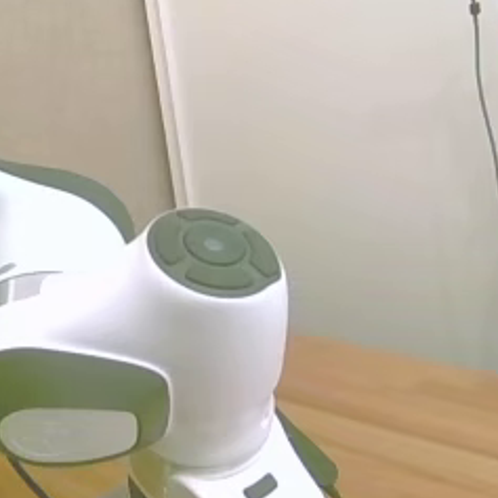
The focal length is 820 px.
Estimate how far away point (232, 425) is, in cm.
45.1
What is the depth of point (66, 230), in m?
0.464
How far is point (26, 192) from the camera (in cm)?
48.3
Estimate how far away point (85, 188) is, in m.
0.501
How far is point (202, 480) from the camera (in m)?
0.467
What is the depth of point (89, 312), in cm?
40.4
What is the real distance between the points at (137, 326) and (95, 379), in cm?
3.2
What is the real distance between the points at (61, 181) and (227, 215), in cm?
11.9
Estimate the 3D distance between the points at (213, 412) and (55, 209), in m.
0.147
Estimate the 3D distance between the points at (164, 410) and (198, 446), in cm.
4.7
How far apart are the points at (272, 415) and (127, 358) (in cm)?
11.8
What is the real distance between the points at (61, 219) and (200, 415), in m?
0.135
